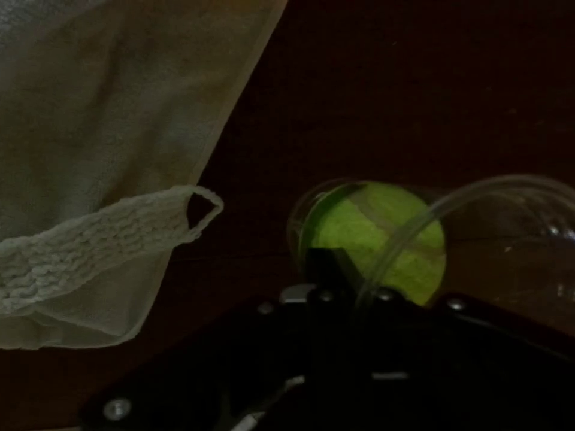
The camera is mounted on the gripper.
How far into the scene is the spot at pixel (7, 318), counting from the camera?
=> 9.9 inches
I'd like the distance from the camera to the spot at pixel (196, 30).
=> 8.9 inches
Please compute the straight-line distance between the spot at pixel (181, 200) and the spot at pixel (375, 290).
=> 6.2 inches
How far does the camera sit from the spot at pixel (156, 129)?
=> 9.4 inches
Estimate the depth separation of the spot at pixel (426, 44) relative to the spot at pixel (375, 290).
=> 5.1 inches
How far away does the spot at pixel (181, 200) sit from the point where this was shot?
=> 10.1 inches
